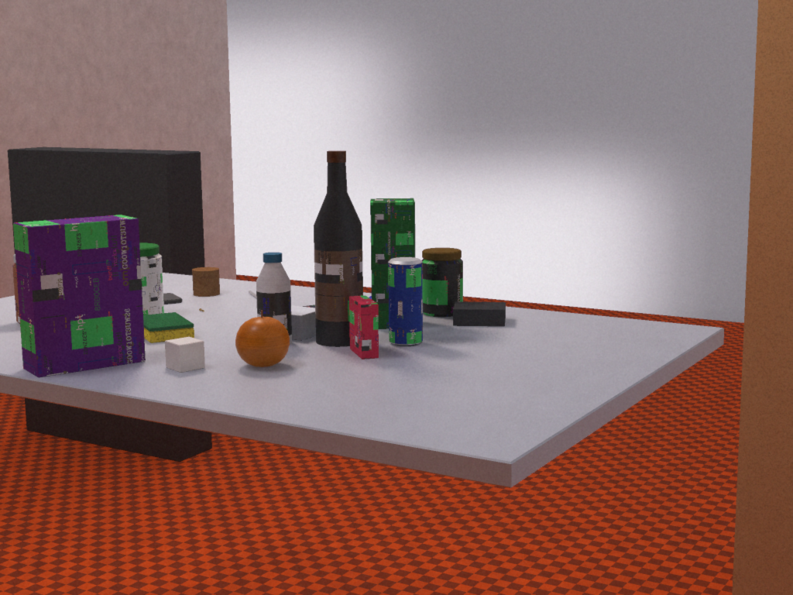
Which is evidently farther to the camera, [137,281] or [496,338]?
[496,338]

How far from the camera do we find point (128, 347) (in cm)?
172.2

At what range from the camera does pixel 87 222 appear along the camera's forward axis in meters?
1.660

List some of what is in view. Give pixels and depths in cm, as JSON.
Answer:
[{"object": "bottle", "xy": [274, 291], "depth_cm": 181.3}]

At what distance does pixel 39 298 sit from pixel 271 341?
32.7cm

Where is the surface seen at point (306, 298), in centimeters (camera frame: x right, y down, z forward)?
(-17.2, 0.2, 224.0)

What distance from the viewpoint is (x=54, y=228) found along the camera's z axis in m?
1.633

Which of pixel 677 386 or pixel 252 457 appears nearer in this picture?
pixel 252 457

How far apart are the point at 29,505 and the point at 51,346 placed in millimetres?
2086

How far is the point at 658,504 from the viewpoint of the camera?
11.530ft

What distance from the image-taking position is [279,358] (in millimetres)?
1685

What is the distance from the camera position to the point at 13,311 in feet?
7.039

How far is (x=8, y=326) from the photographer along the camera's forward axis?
79.02 inches

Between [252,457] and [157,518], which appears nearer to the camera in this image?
[157,518]

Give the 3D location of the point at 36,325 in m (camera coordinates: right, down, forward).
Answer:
(-0.504, 0.040, 1.638)

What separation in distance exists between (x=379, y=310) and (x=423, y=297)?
0.134 metres

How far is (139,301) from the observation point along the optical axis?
5.648 ft

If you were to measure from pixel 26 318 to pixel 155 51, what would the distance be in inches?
192.51
